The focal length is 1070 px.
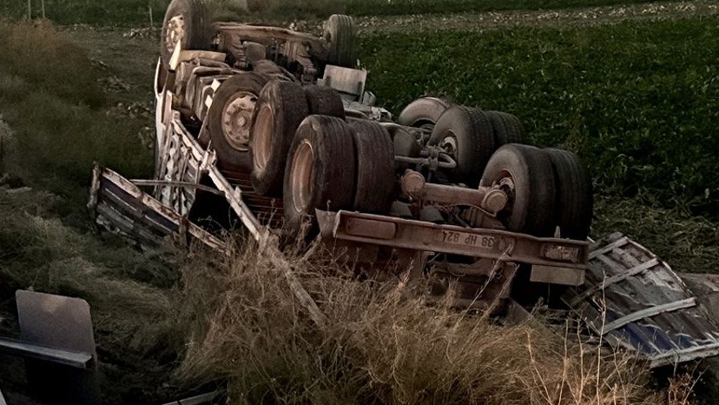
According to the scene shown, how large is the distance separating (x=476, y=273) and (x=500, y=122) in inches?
76.9

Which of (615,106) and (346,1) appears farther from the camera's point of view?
(346,1)

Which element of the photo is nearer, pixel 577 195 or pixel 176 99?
pixel 577 195

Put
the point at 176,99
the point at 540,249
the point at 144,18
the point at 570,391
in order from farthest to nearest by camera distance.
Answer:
1. the point at 144,18
2. the point at 176,99
3. the point at 540,249
4. the point at 570,391

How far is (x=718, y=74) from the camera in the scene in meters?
16.8

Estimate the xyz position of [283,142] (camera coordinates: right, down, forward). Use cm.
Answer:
(-58, -46, 812)

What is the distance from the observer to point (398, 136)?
8.40 m

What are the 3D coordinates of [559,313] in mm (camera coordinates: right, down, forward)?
(1315, 726, 7068)

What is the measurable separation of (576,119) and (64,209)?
21.7ft

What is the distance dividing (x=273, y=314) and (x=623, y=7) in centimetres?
3113

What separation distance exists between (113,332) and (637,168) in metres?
6.85

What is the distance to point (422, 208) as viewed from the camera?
758cm

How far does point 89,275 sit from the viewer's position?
7.50 meters

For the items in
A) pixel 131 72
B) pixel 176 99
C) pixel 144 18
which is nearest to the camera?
pixel 176 99

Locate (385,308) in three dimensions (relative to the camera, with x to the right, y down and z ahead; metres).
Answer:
(0.13, 0.53, 5.40)

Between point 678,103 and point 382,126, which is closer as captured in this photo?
point 382,126

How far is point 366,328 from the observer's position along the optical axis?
530 centimetres

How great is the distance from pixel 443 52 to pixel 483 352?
1535cm

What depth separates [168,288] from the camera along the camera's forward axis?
26.0ft

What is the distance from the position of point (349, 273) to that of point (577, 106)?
8901mm

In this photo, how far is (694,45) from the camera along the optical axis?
20588 mm

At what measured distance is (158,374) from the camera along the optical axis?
6.20 m

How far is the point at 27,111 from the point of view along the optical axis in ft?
45.1
